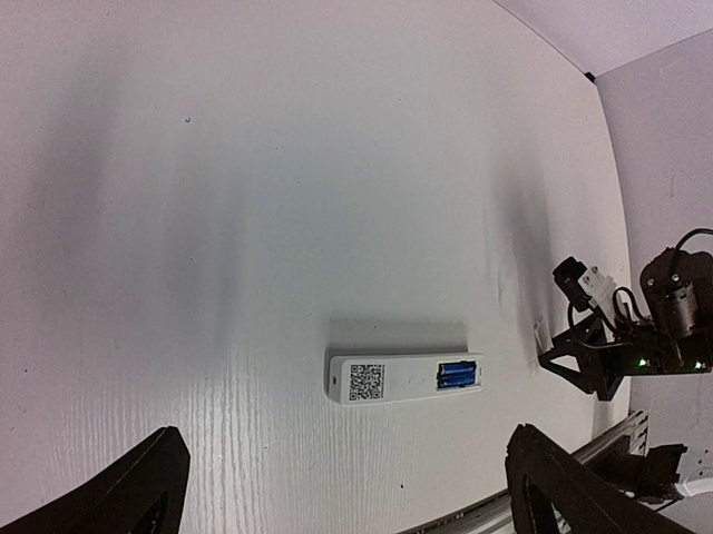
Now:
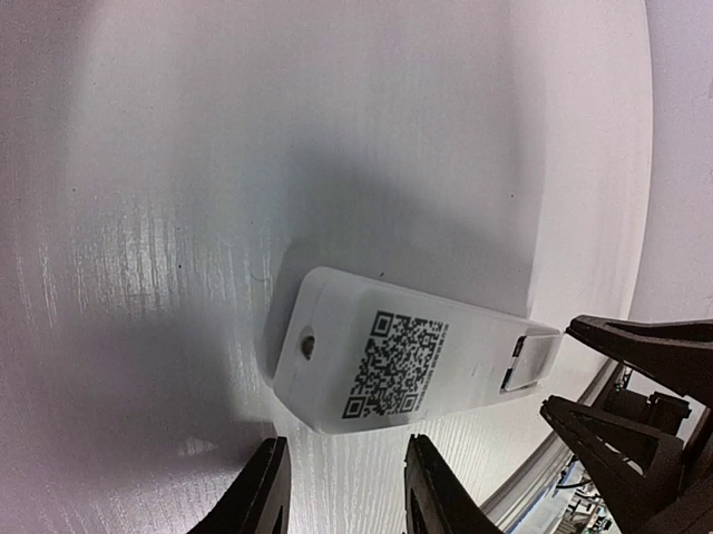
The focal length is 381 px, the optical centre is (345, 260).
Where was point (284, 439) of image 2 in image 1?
on the gripper
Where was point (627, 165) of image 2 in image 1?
hidden
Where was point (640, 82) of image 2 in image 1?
[599, 206]
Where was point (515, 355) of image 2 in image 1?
[440, 372]
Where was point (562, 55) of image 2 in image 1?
[481, 221]
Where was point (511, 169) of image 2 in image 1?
[439, 288]
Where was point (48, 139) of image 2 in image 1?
[275, 276]
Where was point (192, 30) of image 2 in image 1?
[310, 250]
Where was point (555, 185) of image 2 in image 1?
[479, 294]
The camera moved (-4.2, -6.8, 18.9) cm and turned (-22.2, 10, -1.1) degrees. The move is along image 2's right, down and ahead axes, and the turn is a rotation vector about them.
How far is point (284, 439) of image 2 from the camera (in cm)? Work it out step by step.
In image 1: it moves with the camera, so can't triangulate
Estimated depth ≈ 9.1 cm
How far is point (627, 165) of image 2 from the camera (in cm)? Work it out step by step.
In image 1: hidden, so can't triangulate
Estimated depth ≈ 31.9 cm
